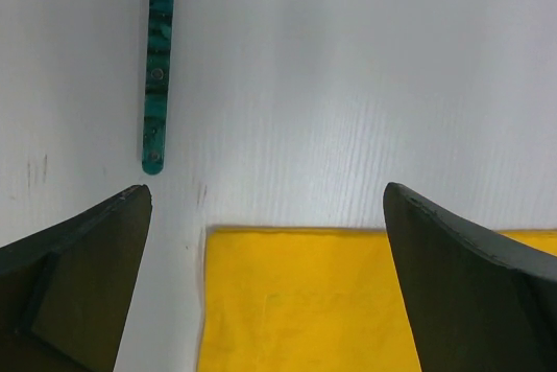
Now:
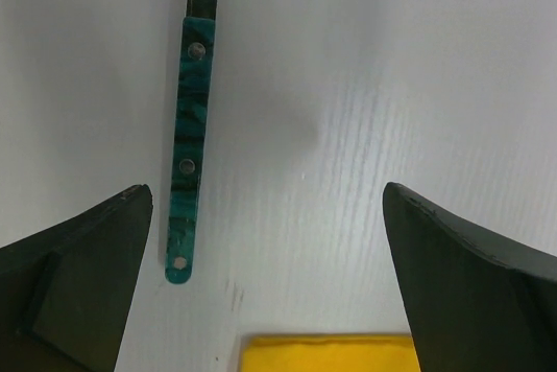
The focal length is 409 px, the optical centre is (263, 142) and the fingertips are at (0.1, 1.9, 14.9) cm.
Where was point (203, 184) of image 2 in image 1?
[171, 93]
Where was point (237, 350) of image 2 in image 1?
[204, 238]
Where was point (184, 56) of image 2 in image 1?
out of view
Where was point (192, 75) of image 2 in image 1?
[159, 1]
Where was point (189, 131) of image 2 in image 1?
[159, 46]
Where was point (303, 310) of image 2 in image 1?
[258, 204]
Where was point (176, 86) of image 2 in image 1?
[147, 5]
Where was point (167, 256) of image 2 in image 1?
[143, 150]
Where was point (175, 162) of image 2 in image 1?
[148, 70]
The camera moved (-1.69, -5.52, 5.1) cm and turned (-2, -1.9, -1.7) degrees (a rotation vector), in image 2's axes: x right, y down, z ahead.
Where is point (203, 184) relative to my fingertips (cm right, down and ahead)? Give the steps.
Same point in image 1: (171, 93)
Lens distortion: small
Corrected for the turn = (171, 93) rotated by (2, 1.9, 1.7) degrees = (186, 76)
Parallax in y = 76 - 184 = -108 px
Pixels from centre = 76 - 142 = -66 px
Depth = (focal length * move down - pixels from centre * move ahead) / parallax = (409 * (-5.52) - (-66) * 5.1) / (-108) = (-2257.68 - (-336.6)) / (-108) = -1921.08 / (-108) = 17.8 cm
Right of the camera = (x - centre x) * depth / focal length = (203 - 263) * 17.8 / 409 = -2.6 cm
Down from the camera = (y - centre y) * depth / focal length = (184 - 142) * 17.8 / 409 = 1.8 cm
From the fingertips = (right, down, depth) - fingertips = (-2.6, 1.8, 17.8) - (0.1, 1.9, 14.9) = (-2.7, -0.1, 2.9) cm
Between the fingers? no
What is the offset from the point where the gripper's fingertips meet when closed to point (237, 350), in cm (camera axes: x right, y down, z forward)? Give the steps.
Same point in image 1: (204, 238)
Lens distortion: small
Corrected for the turn = (204, 238) rotated by (2, 1.9, 1.7) degrees = (216, 221)
Parallax in y = 221 - 350 = -129 px
Pixels from centre = 221 - 142 = 79 px
Depth = (focal length * move down - pixels from centre * move ahead) / parallax = (409 * (-5.52) - 79 * 5.1) / (-129) = (-2257.68 - 402.9) / (-129) = -2660.58 / (-129) = 20.6 cm
Right of the camera = (x - centre x) * depth / focal length = (237 - 263) * 20.6 / 409 = -1.3 cm
Down from the camera = (y - centre y) * depth / focal length = (350 - 142) * 20.6 / 409 = 10.5 cm
From the fingertips = (right, down, depth) - fingertips = (-1.3, 10.5, 20.6) - (0.1, 1.9, 14.9) = (-1.4, 8.6, 5.7) cm
Between the fingers? no
